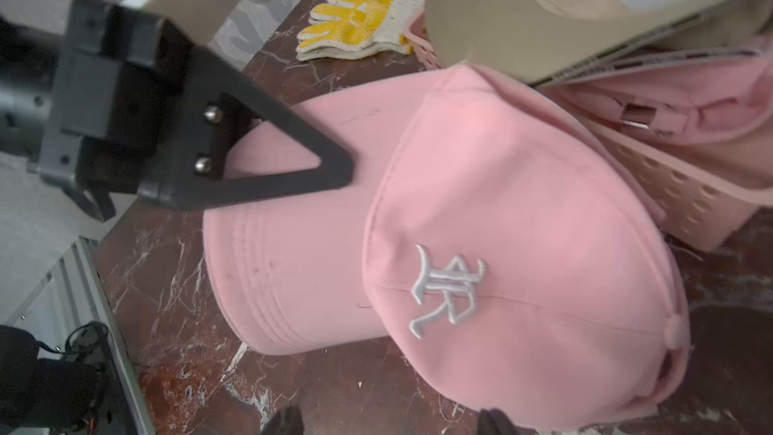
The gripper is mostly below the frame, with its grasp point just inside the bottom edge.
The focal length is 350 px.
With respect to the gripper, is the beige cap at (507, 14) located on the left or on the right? Right
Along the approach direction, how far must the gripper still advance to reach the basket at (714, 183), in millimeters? 99 mm
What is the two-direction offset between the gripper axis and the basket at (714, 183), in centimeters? Right: 16 cm, up: 3 cm
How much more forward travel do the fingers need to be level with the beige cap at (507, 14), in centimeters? 22 cm
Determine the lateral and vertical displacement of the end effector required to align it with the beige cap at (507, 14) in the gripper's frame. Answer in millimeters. Right: 83 mm, up: 101 mm
